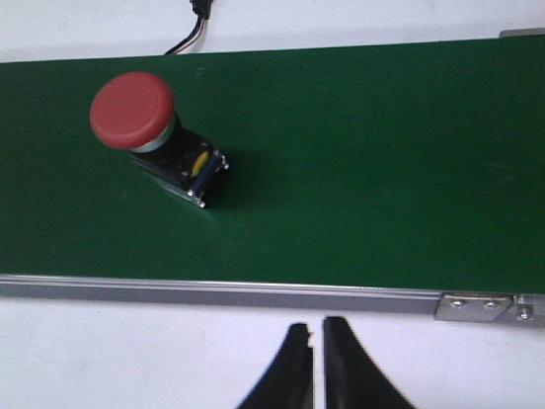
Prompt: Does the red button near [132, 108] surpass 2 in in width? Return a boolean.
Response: False

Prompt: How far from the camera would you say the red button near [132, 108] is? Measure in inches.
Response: 8.0

